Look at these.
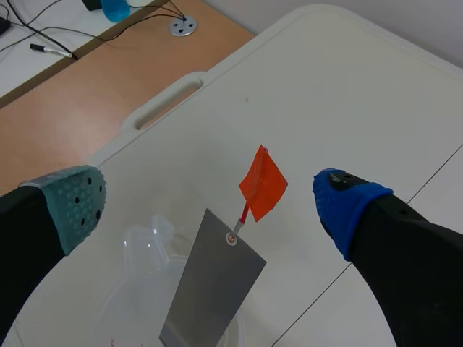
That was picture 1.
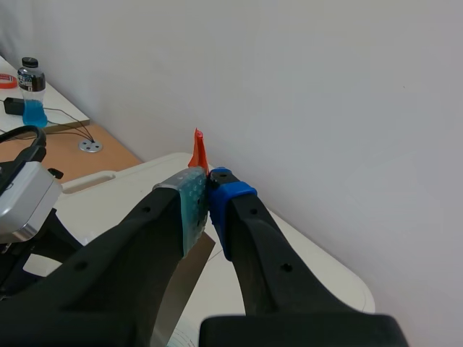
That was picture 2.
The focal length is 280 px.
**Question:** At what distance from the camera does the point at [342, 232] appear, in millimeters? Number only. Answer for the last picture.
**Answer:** 645

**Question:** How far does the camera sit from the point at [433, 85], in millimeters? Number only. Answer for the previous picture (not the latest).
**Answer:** 324

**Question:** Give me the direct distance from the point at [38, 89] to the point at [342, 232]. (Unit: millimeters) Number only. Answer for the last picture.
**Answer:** 969

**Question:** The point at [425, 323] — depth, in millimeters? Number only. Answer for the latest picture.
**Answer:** 598

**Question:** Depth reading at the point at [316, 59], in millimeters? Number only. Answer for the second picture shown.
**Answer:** 559

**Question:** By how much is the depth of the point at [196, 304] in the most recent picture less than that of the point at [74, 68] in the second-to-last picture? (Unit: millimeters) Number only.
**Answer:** 291

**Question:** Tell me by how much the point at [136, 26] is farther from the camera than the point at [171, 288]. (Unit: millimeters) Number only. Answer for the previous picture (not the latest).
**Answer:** 500

